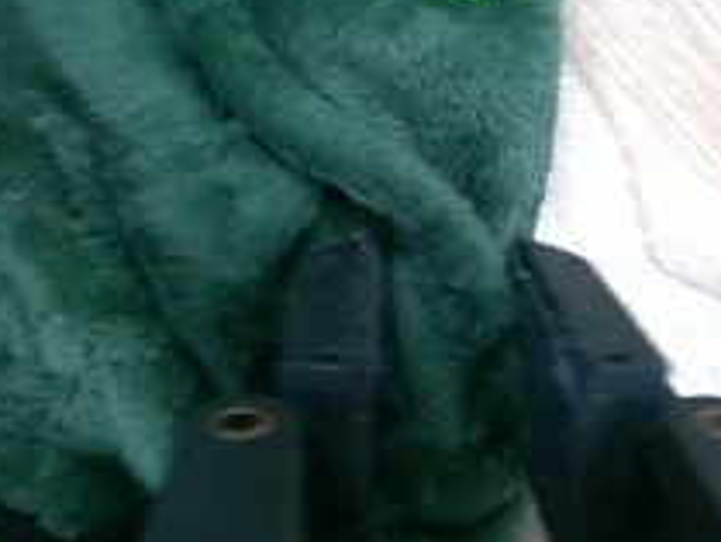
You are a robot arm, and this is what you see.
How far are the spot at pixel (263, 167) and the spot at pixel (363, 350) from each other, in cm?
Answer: Approximately 3.4 cm.
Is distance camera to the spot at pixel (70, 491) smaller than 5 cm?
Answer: No.
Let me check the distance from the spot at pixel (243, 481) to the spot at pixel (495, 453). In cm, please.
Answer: Approximately 3.8 cm.
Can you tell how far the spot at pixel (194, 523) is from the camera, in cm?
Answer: Approximately 5.6 cm.
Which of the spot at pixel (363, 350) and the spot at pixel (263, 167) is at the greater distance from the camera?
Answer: The spot at pixel (263, 167).
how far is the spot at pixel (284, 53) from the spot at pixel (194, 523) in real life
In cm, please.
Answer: Approximately 6.3 cm.
